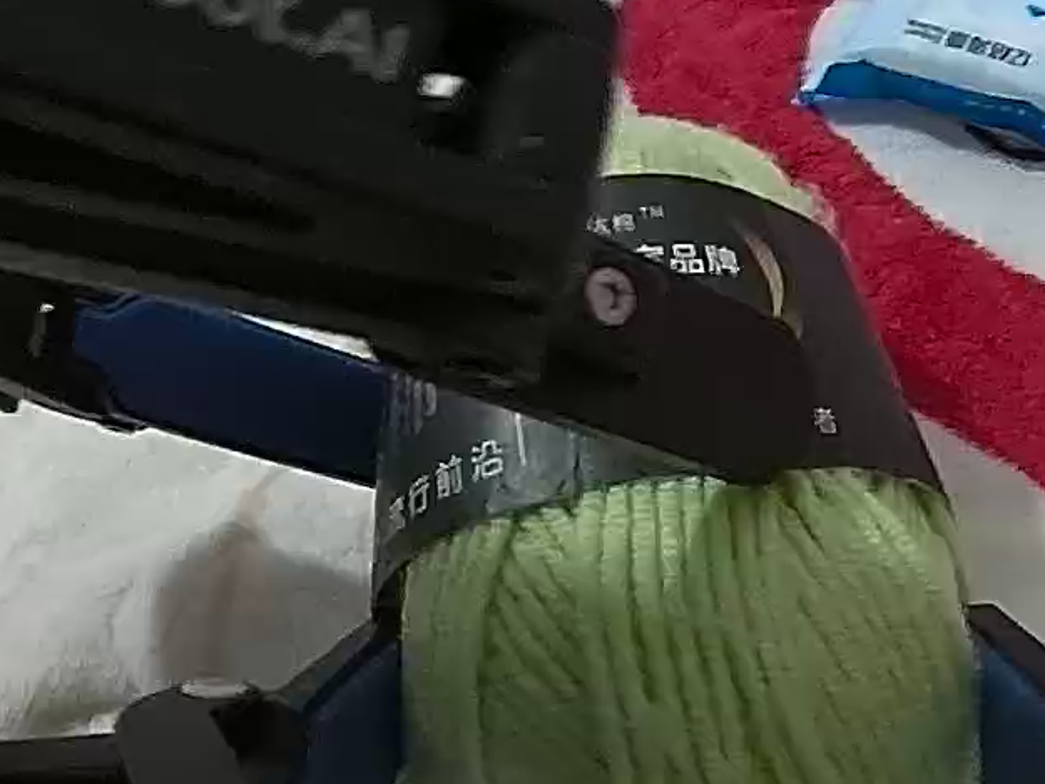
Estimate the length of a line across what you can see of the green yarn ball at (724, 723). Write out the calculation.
Real size ≈ 6.0 cm
Opposite edges: (411, 742), (973, 709)
Size in pixels = √((973 - 411)² + (742 - 709)²) = 563 px
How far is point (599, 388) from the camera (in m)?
0.126
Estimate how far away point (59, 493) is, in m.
0.227
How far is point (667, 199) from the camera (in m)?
0.163
